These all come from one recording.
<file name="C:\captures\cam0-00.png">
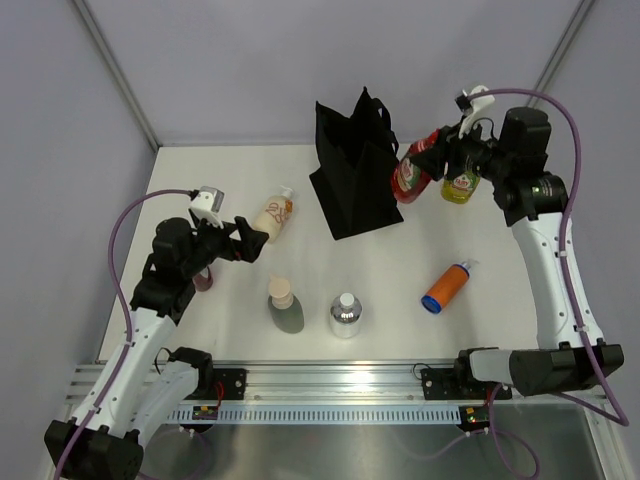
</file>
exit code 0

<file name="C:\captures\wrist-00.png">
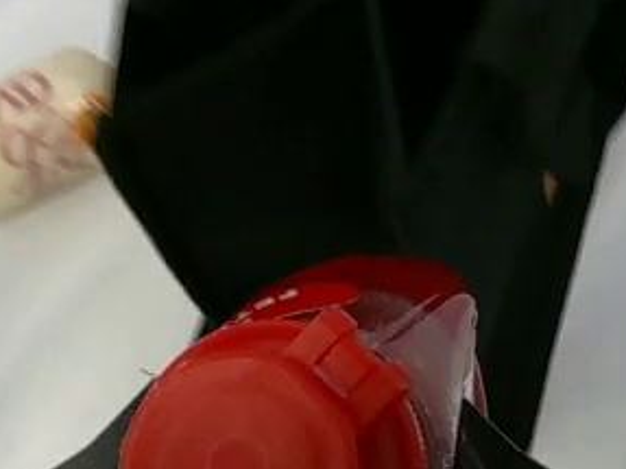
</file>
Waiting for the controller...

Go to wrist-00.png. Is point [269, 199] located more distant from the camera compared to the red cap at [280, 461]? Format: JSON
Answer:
{"result": true}
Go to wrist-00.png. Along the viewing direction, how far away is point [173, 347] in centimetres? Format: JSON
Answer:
{"result_cm": 54.2}
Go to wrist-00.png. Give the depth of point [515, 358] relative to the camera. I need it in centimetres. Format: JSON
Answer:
{"result_cm": 48.6}
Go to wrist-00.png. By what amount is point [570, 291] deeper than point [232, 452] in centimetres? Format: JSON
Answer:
{"result_cm": 44.7}
